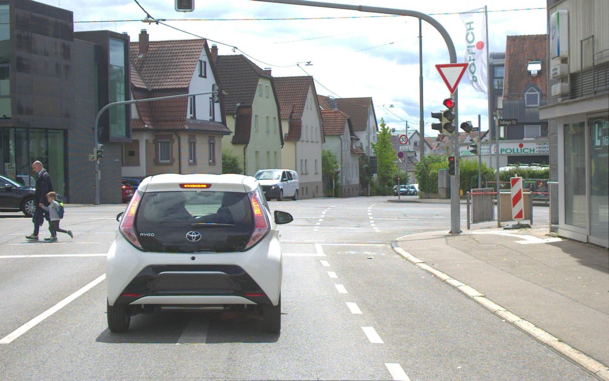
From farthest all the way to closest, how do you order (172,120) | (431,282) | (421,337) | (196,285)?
(172,120), (431,282), (421,337), (196,285)

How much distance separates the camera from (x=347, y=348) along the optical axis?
9.40 metres

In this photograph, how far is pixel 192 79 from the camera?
72.3m

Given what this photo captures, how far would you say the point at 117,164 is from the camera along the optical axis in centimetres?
6198

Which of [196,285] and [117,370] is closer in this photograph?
[117,370]

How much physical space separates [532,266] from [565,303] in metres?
4.41

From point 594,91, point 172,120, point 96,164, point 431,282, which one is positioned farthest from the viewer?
point 172,120

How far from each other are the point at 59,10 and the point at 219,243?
47363 mm

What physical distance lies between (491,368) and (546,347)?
1.37 metres

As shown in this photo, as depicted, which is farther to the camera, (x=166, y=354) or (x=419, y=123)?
(x=419, y=123)

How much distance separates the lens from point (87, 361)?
8654mm

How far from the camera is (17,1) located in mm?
51505

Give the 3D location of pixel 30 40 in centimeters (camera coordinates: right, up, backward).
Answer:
(-1294, 689, -5178)

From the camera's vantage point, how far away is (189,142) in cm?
7172

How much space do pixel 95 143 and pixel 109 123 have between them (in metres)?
2.26

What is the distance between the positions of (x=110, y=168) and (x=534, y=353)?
53.2 meters

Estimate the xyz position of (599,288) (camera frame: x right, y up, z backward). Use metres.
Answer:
(3.74, -1.28, -13.68)

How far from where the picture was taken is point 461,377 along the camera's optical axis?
824cm

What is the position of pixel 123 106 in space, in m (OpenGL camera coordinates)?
(-9.39, 4.19, -56.97)

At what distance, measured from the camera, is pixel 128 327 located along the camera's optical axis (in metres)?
9.75

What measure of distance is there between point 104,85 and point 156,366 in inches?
2121

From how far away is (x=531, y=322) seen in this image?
1120 cm

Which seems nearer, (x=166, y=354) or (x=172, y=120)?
(x=166, y=354)
